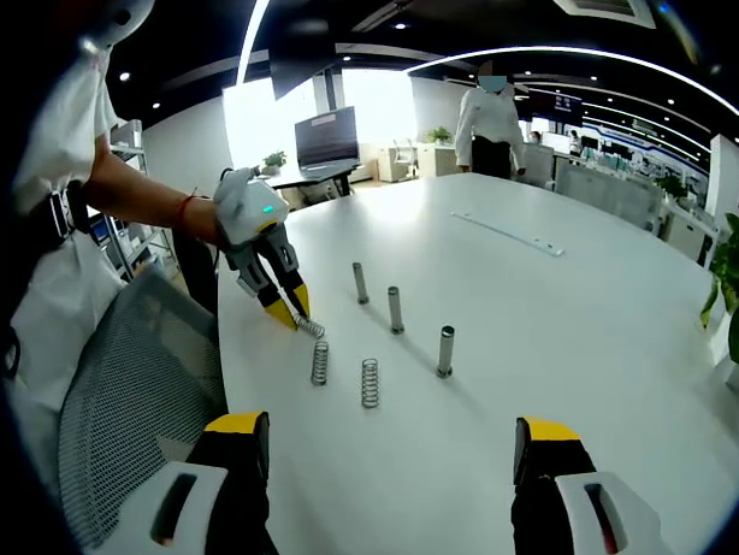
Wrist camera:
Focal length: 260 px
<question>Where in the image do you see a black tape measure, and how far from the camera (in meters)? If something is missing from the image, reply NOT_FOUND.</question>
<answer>NOT_FOUND</answer>
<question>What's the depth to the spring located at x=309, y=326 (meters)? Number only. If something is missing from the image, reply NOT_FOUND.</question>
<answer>0.310</answer>
